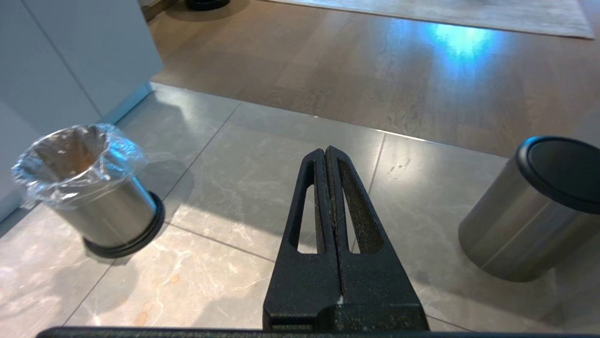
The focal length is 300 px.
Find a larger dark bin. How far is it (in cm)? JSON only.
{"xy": [529, 211], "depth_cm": 59.1}
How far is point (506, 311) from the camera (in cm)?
68.4
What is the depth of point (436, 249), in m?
0.783
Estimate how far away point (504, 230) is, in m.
0.655
